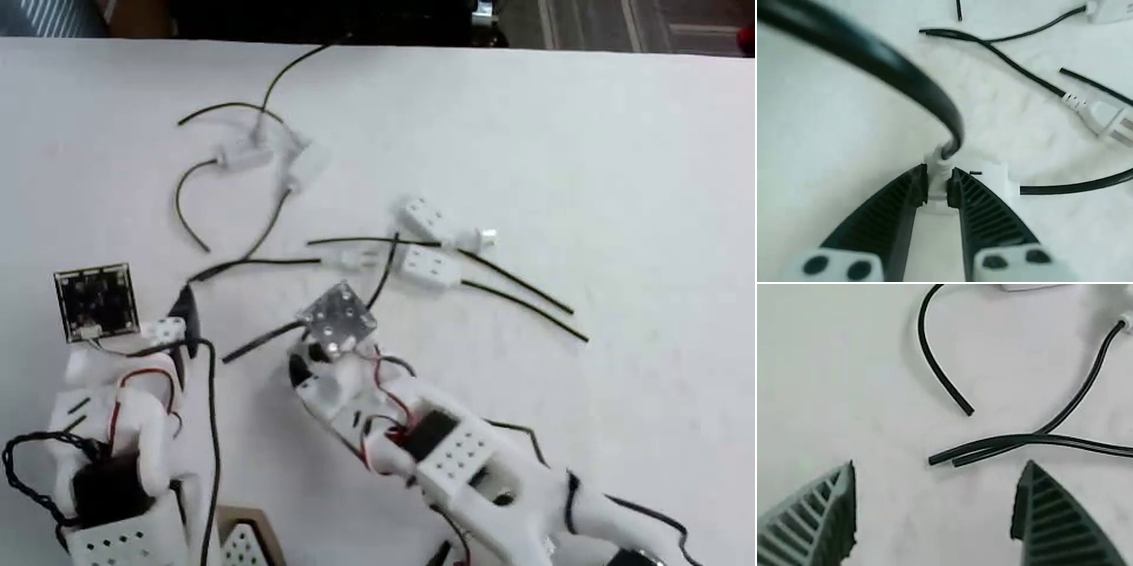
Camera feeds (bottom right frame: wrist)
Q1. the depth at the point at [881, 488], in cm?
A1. Its depth is about 24.9 centimeters.

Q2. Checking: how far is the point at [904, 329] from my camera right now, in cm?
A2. The depth is 30.2 centimeters.

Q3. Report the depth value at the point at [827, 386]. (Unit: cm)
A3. Somewhere near 28.0 centimeters.

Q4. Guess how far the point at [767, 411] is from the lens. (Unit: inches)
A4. Approximately 10.6 inches.

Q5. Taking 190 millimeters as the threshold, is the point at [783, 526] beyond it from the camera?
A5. nope

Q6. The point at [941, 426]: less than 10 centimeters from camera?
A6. nope

